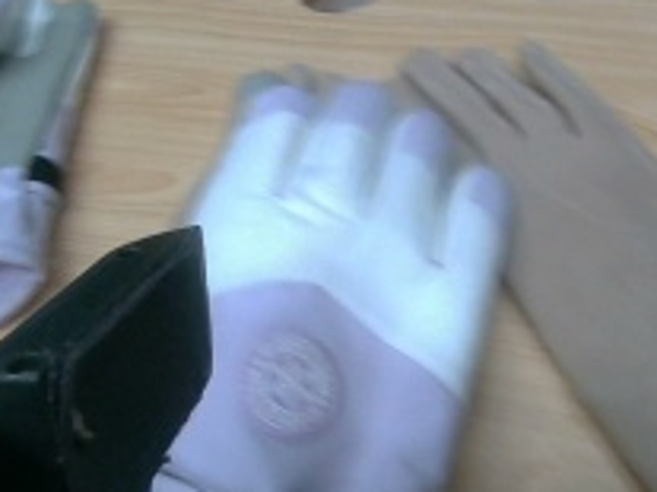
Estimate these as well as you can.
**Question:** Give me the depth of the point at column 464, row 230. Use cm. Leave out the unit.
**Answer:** 23.4

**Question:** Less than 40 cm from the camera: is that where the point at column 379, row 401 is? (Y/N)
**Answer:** Y

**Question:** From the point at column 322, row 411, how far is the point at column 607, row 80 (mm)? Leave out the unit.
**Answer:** 221

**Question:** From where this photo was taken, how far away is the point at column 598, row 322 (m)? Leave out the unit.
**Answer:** 0.222

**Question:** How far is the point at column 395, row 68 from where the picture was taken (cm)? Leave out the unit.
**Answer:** 34.9

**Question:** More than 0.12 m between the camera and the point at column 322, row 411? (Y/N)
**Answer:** Y

